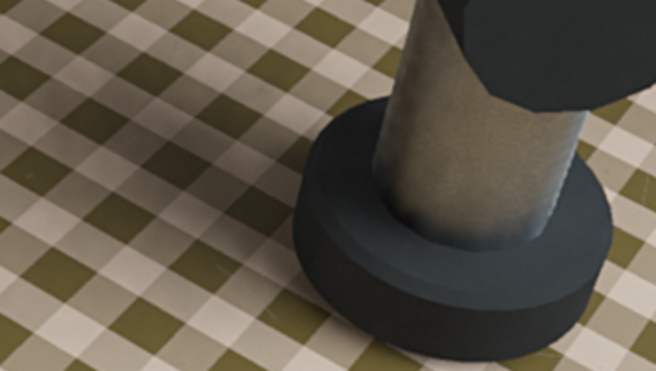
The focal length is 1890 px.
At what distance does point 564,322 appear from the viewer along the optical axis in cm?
67.4

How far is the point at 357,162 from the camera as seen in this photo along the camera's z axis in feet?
2.246

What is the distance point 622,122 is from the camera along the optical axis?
0.786m

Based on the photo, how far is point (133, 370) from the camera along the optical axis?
0.639 m

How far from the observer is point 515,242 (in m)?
0.664
